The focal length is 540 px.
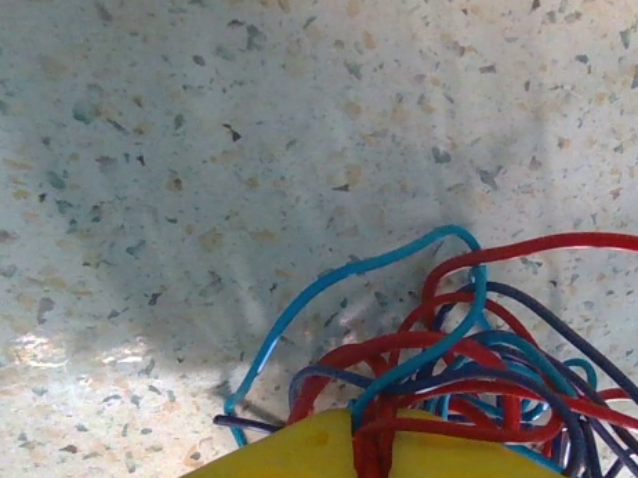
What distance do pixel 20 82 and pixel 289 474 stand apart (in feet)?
0.22

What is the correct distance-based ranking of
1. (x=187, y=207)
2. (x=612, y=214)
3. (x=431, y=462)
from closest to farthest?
(x=431, y=462), (x=187, y=207), (x=612, y=214)

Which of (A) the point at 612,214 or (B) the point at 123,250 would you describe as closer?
(B) the point at 123,250

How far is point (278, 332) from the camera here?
0.10m

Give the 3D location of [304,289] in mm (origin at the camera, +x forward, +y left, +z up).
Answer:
(103, 3, -10)

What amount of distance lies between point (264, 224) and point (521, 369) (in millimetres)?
54

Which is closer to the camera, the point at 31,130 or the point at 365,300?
the point at 31,130

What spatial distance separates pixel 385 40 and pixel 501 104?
1.03 inches

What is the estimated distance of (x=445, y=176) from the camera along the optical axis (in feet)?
0.33

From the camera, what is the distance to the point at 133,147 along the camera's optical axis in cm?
8.7

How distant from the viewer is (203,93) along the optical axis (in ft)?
0.28

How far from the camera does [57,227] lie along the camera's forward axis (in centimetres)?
8.9

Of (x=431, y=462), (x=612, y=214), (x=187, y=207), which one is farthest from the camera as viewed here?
(x=612, y=214)

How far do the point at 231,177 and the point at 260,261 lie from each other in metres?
0.02

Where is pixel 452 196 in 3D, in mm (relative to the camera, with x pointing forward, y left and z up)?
(104, -26, 8)

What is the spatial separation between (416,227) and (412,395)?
3.3cm

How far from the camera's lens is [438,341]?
90mm

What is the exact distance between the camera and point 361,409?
0.281 ft

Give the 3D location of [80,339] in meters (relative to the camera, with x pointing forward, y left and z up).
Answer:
(0.096, 0.041, -0.017)

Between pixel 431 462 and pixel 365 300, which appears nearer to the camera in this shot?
pixel 431 462

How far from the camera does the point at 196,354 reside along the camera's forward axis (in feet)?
0.34

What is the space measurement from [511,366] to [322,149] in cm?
5.4

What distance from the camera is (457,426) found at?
0.251 ft
